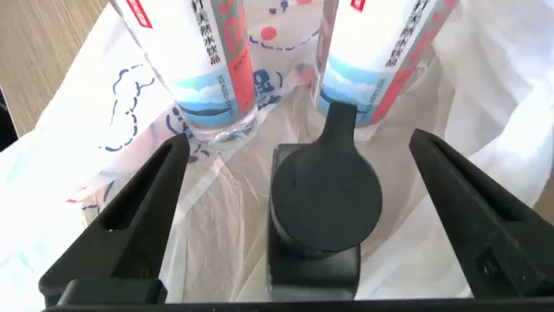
What is the true 3D distance from the spot at pixel (94,16) to the spot at pixel (160,184)? A rough figure will do. Reply in plain English.
Answer: Estimated: 29 cm.
Give the depth of the spot at pixel (117,140) relative to the camera. A rough figure will do. Reply in plain English.
Answer: Approximately 18 cm.
which one is more distant the spot at pixel (94,16) or the spot at pixel (160,184)
Reply in plain English.
Answer: That would be the spot at pixel (94,16).
From this vantage point, how far off is the spot at pixel (168,278)? A rough figure will do. Reply in plain English.
Answer: It's 20 cm away.
